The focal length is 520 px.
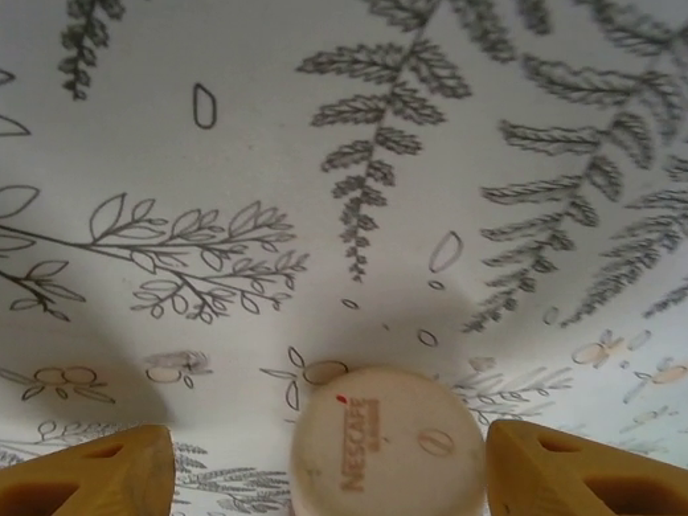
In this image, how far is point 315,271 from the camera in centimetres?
7.2

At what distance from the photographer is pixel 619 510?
0.075 m

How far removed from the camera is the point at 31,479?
2.75 inches

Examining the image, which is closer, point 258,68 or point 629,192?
point 258,68

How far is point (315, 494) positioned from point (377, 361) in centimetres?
2.5

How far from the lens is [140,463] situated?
7.8 centimetres

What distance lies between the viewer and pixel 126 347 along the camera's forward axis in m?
0.076

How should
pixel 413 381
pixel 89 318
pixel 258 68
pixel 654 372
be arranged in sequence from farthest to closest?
pixel 654 372, pixel 413 381, pixel 89 318, pixel 258 68

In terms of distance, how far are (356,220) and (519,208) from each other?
23 millimetres

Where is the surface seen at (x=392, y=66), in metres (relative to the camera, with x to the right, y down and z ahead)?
(0.005, -0.019, 0.051)

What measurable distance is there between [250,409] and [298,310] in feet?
0.103

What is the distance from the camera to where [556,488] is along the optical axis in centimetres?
6.8

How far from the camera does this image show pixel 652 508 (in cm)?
7.2

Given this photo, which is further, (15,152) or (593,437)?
(593,437)

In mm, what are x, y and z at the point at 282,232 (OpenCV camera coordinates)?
(-8, -3, 65)

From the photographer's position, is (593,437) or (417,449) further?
(593,437)

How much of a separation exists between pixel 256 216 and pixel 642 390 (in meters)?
0.116

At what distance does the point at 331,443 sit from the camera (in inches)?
3.35

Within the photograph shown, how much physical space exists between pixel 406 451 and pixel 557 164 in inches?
1.96

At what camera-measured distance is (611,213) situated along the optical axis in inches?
3.04

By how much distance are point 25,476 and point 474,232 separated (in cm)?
7.1

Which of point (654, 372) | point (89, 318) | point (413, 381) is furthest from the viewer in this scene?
point (654, 372)

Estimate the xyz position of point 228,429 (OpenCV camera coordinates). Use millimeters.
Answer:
(-23, 34, 103)
